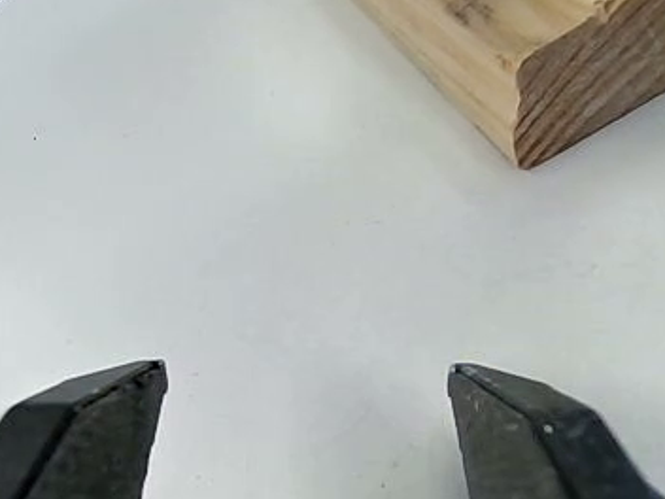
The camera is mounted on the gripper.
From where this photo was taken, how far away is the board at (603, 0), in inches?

The depth is 4.7 in.

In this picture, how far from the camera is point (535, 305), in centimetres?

That's 11.9 cm.

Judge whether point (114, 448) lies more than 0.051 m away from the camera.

Yes.

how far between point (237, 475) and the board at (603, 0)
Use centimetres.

Around 12.0 cm.

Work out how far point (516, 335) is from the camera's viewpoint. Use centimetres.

Maybe 11.6 cm.

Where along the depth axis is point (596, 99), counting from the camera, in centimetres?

Depth: 13.3 cm.

